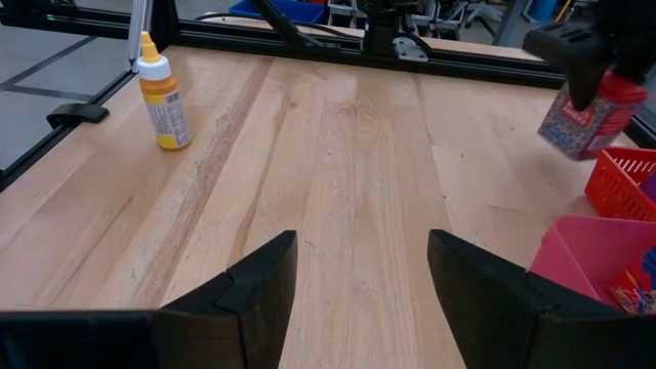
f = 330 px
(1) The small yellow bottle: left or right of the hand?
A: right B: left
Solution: B
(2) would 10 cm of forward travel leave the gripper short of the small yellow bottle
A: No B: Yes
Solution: B
